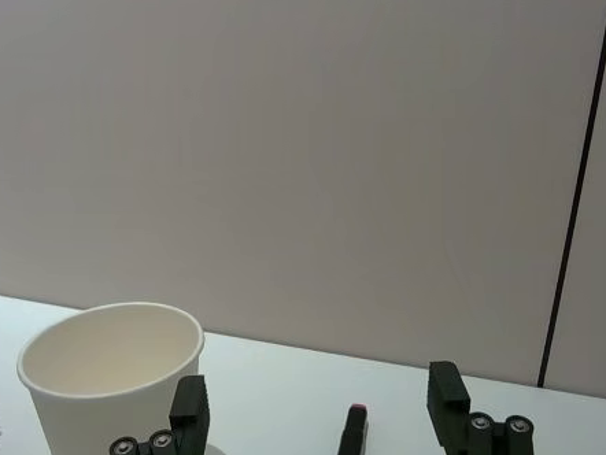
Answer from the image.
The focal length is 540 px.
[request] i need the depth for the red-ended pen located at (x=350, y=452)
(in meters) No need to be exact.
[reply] about 0.34 meters
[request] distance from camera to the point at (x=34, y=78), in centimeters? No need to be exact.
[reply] about 46 centimeters
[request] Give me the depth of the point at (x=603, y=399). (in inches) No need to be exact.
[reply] about 16 inches
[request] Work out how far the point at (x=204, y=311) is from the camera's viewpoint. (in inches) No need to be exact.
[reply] about 19 inches
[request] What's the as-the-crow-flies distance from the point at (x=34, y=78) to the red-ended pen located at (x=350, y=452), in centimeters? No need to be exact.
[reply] about 39 centimeters
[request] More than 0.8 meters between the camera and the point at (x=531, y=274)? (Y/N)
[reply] N
